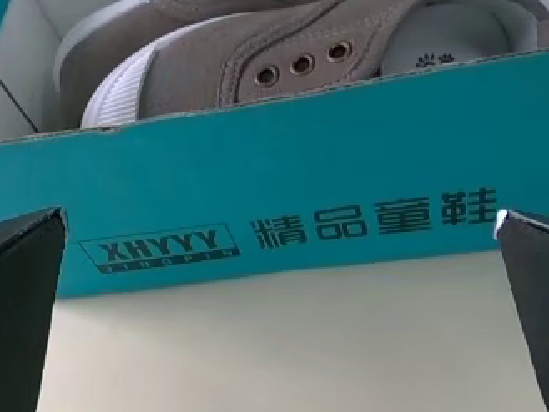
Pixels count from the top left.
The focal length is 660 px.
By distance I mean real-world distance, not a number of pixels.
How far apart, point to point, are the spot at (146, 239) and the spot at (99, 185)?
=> 2.7 centimeters
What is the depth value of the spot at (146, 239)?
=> 19.7 centimeters
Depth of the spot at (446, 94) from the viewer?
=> 14.9 centimeters
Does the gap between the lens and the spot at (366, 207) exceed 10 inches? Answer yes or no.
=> No
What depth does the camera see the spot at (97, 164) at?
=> 16.9 centimeters
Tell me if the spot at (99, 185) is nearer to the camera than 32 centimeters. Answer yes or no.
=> Yes
